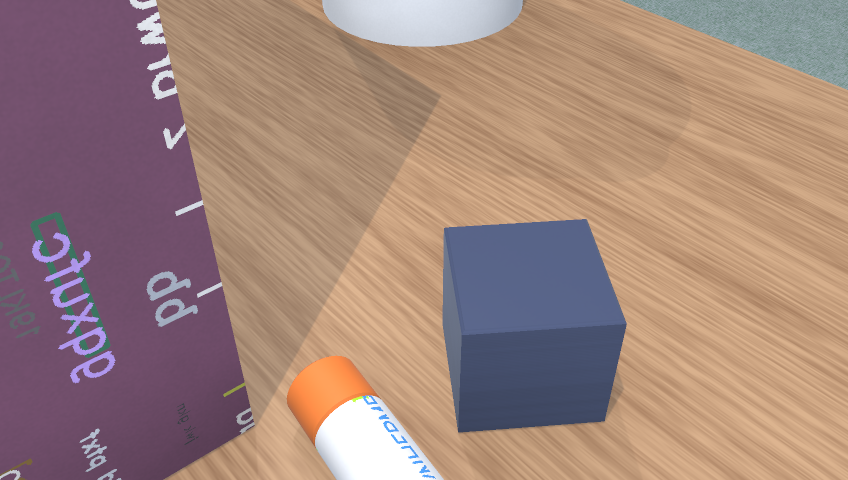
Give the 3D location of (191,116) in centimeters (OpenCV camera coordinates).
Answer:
(-8.2, -4.3, 28.4)

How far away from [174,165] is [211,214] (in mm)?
111

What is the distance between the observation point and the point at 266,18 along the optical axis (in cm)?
34.3

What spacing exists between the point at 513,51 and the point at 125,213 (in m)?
0.217

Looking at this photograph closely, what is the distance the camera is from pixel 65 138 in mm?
119

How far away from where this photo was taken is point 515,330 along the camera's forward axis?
0.161 meters

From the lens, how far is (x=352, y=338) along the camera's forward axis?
0.668ft

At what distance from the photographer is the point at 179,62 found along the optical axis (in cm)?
31.4

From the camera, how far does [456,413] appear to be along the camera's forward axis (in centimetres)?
18.2

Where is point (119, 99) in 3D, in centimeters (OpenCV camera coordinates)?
(-4.6, -2.1, 12.1)

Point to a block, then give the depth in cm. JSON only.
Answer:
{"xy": [529, 325], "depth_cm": 16.1}

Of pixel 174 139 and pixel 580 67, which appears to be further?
pixel 580 67

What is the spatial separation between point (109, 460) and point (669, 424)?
12.0cm

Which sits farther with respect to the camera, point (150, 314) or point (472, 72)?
point (472, 72)

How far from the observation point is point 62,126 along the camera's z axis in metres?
0.118

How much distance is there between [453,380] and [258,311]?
0.191ft

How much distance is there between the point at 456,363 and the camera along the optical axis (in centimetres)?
17.5

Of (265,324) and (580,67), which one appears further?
(580,67)
